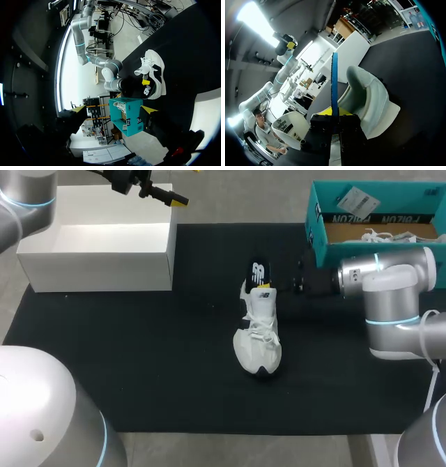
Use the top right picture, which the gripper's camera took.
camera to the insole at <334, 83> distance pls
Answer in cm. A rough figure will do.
approximately 9 cm
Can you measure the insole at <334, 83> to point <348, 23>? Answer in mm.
approximately 3467 mm
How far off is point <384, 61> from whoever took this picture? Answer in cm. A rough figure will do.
approximately 22 cm
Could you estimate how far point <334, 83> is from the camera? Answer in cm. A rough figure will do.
approximately 9 cm
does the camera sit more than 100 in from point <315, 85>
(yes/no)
yes
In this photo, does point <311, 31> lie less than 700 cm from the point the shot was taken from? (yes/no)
yes
